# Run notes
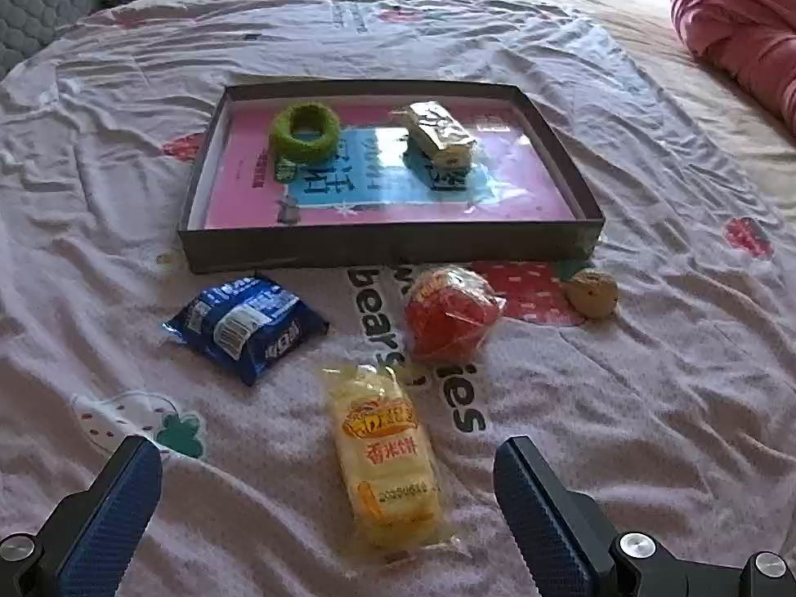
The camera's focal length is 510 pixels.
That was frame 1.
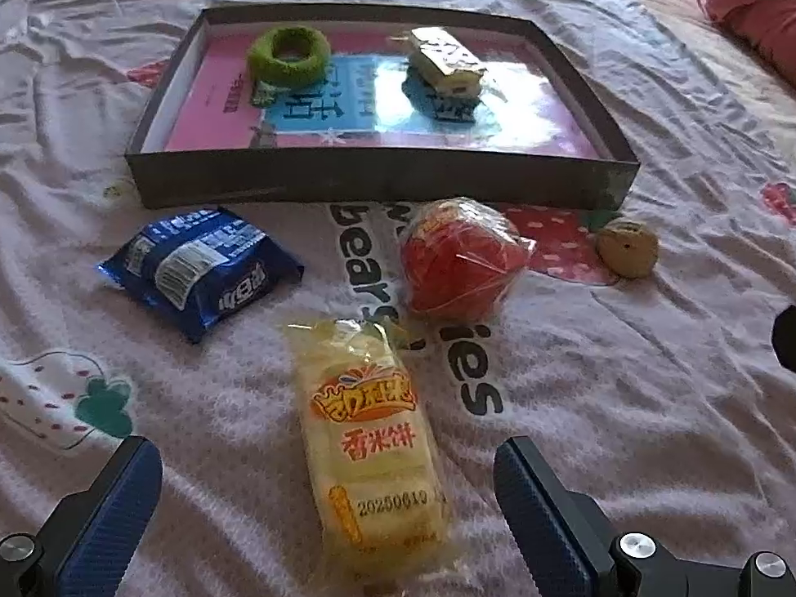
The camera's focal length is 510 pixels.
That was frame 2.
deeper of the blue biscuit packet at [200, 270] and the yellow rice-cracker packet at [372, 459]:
blue biscuit packet
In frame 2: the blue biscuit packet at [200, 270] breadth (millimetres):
65
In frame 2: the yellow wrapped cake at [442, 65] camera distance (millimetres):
324
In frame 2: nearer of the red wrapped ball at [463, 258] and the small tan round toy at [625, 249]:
red wrapped ball
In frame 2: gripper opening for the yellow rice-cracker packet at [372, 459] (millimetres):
41
